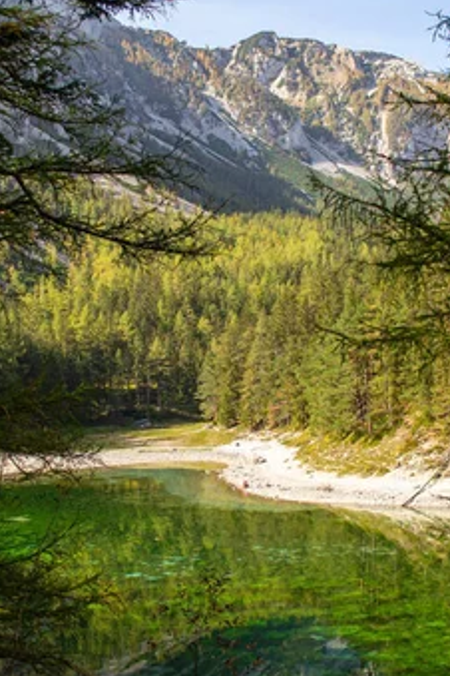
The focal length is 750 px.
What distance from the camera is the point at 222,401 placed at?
246ft

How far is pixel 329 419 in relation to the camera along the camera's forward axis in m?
51.3

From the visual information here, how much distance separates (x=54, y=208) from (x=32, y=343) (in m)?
74.0

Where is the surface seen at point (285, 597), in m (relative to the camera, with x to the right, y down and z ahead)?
(1.48, 6.31, 18.21)

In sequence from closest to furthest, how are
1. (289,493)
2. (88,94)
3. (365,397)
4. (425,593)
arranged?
1. (88,94)
2. (425,593)
3. (289,493)
4. (365,397)

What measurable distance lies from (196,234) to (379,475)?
3698 centimetres

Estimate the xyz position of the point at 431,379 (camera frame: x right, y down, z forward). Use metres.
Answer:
(1.56, 0.32, 5.66)

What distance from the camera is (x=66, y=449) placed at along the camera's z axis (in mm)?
6046

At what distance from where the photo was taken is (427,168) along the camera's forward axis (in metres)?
4.97

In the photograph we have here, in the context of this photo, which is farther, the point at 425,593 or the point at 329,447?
the point at 329,447

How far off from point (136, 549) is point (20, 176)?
20932 millimetres

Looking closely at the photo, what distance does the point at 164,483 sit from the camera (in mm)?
45699

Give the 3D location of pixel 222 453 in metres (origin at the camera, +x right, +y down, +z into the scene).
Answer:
(-0.25, 9.60, 62.04)

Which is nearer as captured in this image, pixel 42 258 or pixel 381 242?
pixel 381 242

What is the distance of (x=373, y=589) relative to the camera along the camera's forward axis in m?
18.8

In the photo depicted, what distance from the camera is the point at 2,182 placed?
19.7 ft

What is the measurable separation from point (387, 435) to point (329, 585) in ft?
94.4

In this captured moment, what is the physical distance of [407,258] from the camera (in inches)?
201

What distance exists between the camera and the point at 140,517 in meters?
31.7

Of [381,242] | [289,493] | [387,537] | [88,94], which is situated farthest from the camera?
[289,493]

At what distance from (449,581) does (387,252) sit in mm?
15762

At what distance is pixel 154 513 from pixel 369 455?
17245 mm

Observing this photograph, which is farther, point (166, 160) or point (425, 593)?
point (425, 593)
